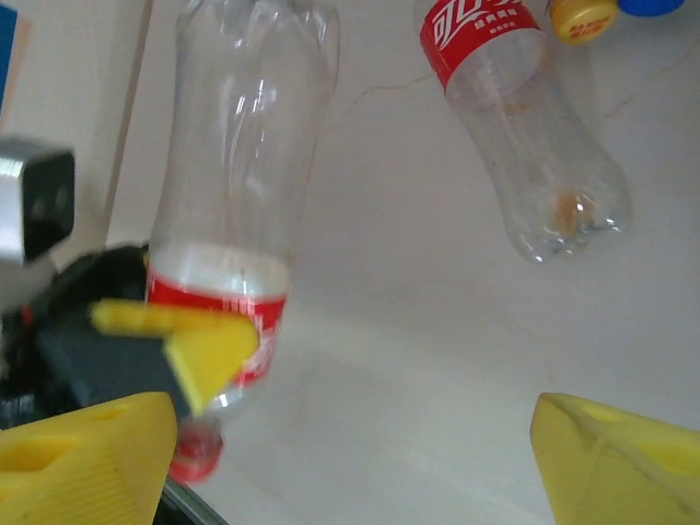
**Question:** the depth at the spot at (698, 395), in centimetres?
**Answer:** 21.0 cm

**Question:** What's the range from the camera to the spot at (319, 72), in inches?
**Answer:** 7.0 in

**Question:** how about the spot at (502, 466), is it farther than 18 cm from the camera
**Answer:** yep

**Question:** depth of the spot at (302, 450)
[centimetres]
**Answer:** 35.5 cm

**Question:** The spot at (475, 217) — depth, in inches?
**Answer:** 11.3 in

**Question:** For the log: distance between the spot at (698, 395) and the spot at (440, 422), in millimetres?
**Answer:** 142 mm

